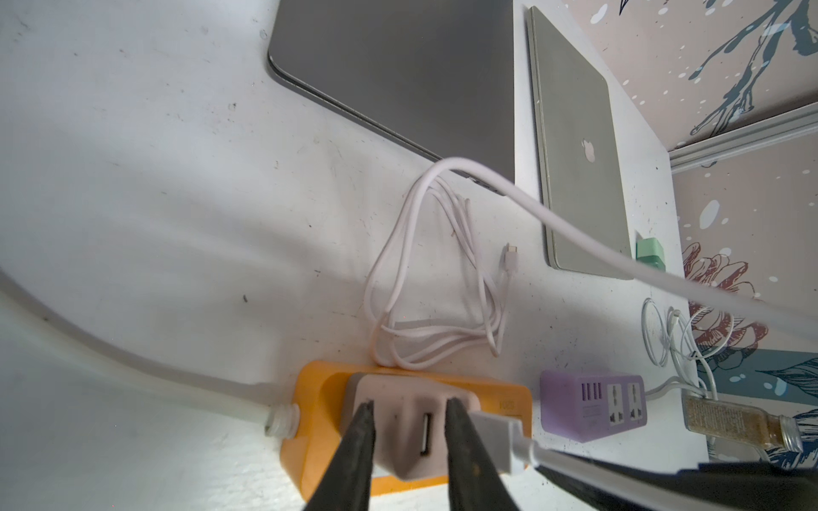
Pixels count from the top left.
Along the approach axis only, how far from the fingertips to the purple adapter? 10.3 cm
Figure out the distance from the fingertips to the beige plug. 0.7 cm
how much to nudge the hand left or right for the purple adapter right by 16.1 cm
